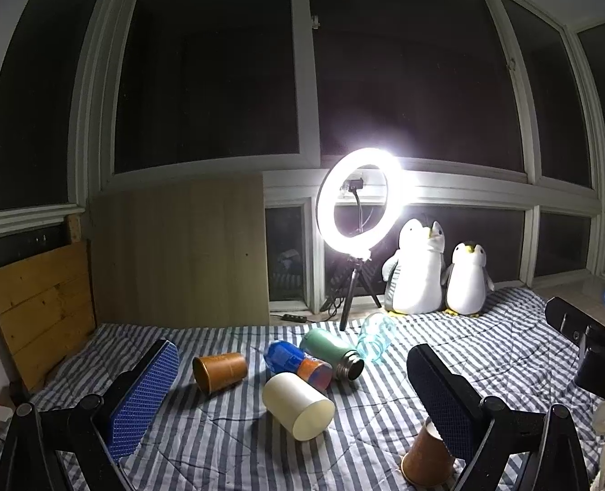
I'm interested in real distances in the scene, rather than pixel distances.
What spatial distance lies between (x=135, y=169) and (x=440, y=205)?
1.008 m

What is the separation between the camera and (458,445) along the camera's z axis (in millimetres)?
61

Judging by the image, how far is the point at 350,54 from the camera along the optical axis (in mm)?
769

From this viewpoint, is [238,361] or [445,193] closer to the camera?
[238,361]

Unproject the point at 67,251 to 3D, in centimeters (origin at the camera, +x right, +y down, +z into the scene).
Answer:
(-67.9, 0.5, 59.6)

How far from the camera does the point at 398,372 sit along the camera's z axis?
0.496m

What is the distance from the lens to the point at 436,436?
0.232 metres

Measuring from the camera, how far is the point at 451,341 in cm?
58.7

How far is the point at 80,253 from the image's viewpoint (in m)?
0.662

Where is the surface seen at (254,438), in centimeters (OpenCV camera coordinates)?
(-7.0, 29.0, 34.2)

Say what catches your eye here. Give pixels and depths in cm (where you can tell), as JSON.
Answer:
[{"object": "blue bottle", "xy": [297, 361], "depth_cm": 46.5}, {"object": "green flask", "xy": [333, 352], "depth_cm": 49.0}, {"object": "cream cup", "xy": [299, 405], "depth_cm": 33.8}, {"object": "clear bottle", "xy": [376, 343]}, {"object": "orange cup", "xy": [220, 371], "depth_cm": 44.3}]

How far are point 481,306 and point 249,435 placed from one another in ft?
2.376

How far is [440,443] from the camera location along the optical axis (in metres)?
0.225

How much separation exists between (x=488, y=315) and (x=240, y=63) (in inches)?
42.56

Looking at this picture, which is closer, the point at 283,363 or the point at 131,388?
the point at 131,388

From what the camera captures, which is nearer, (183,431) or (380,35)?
(183,431)

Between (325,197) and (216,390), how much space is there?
1.499 feet

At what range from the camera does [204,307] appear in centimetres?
71.7
